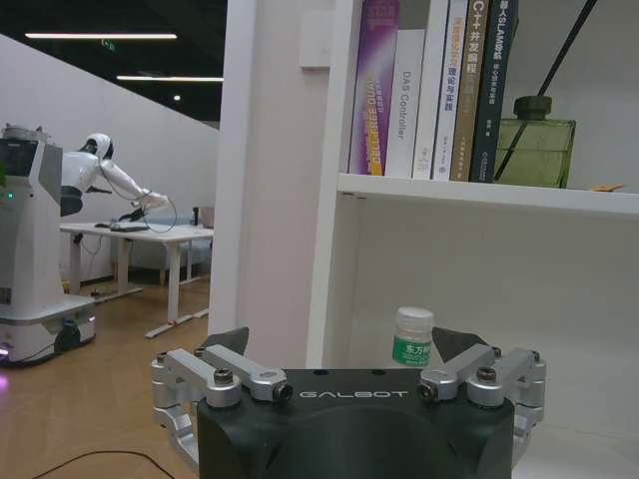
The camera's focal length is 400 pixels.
Distance, the point at (x=224, y=173) to the point at (x=518, y=32)?
[a] 19.9 inches [b] 9.4 inches [c] 4.4 inches [d] 42.2 inches
[a] 19.9 inches
Does the point at (x=87, y=245) lie farther from the camera than the point at (x=539, y=40)?
[a] Yes [b] No
[a] Yes
What's the depth of the point at (x=128, y=319) in this frame?
[a] 236.0 inches [b] 62.9 inches [c] 121.8 inches
[c] 121.8 inches
which of the point at (x=224, y=173) and the point at (x=354, y=195) does the camera see from farther away
[a] the point at (x=224, y=173) [b] the point at (x=354, y=195)
[a] the point at (x=224, y=173)
Tell me the distance between the point at (x=354, y=195) and the point at (x=539, y=40).
[a] 9.8 inches [b] 21.0 inches [c] 14.3 inches
[c] 14.3 inches
Estimate the distance that separates the point at (x=449, y=300) and the point at (x=87, y=245).
[a] 86.3 inches [b] 151.8 inches
[b] 151.8 inches
